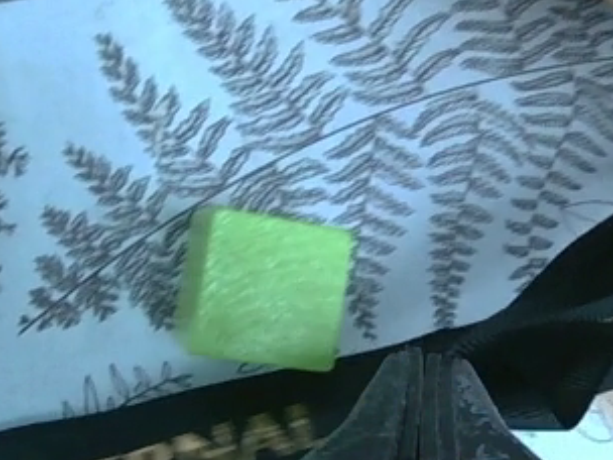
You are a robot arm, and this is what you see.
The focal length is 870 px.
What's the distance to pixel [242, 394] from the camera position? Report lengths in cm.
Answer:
16 centimetres.
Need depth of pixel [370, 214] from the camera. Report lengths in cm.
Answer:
18 centimetres.
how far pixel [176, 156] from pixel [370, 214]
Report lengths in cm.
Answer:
4 centimetres.
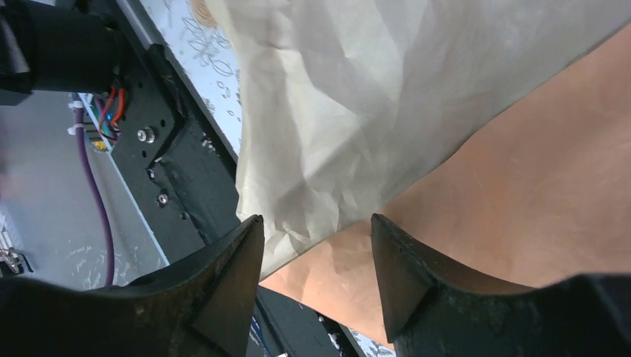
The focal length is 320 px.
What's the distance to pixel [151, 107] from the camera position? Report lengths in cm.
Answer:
25 centimetres.
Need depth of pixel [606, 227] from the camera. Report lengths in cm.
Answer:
12 centimetres.
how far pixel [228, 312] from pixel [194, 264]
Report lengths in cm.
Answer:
2 centimetres.
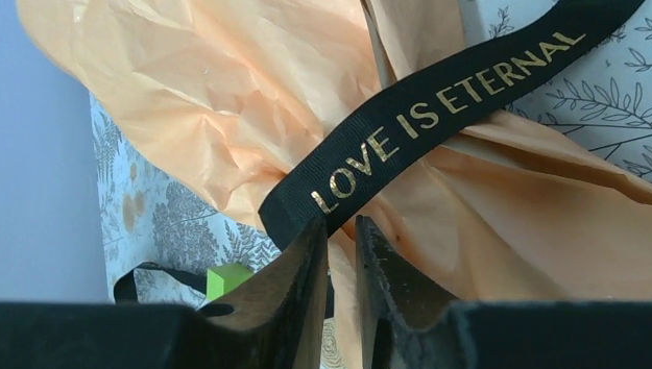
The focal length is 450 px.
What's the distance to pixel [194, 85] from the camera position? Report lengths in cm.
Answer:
20 centimetres.
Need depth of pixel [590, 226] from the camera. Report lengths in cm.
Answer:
14 centimetres.
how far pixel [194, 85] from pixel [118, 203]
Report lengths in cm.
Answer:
43 centimetres.
